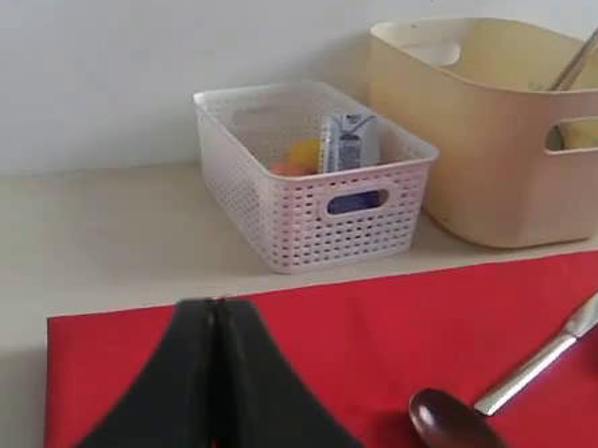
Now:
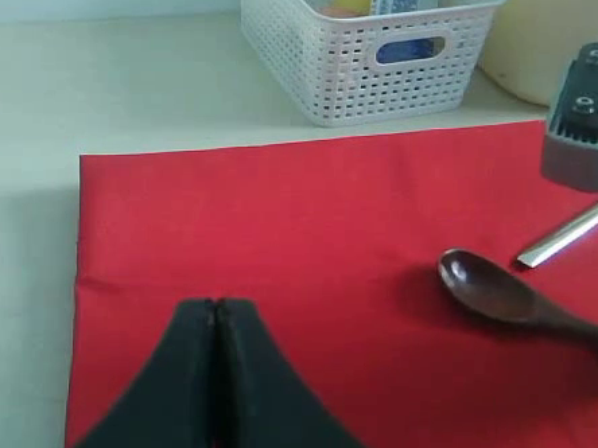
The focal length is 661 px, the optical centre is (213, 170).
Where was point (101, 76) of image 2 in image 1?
[68, 231]
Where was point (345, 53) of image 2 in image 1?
[298, 207]
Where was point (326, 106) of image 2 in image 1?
[285, 255]
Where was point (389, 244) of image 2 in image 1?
[352, 395]
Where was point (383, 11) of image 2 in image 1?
[330, 166]
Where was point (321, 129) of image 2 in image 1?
[281, 277]
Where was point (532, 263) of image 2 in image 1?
[489, 410]
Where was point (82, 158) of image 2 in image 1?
[50, 320]
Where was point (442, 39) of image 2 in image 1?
[386, 191]
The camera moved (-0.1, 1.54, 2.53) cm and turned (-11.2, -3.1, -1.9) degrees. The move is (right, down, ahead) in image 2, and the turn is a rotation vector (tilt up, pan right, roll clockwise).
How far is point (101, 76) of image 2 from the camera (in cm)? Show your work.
Match in image 1: (68, 231)
Lens distortion: small
With the camera's turn undone = (68, 231) rotated by (11.2, 3.1, 1.9) degrees = (105, 97)
Shift in y = 97 − 76 = 21 px
Pixels from centre = 97 − 170 = -73 px
Depth = (focal length × move down − pixels from centre × move ahead) / shift = (661 × 1.54 − (-73) × 2.53) / 21 = (1017.94 − (-184.69)) / 21 = 1202.63 / 21 = 57.3 cm
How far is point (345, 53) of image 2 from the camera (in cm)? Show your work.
Match in image 1: (298, 207)
Lens distortion: small
With the camera's turn undone = (298, 207) rotated by (11.2, 3.1, 1.9) degrees = (336, 80)
Shift in y = 80 − 53 = 27 px
Pixels from centre = 80 − 170 = -90 px
Depth = (focal length × move down − pixels from centre × move ahead) / shift = (661 × 1.54 − (-90) × 2.53) / 27 = (1017.94 − (-227.7)) / 27 = 1245.64 / 27 = 46.1 cm
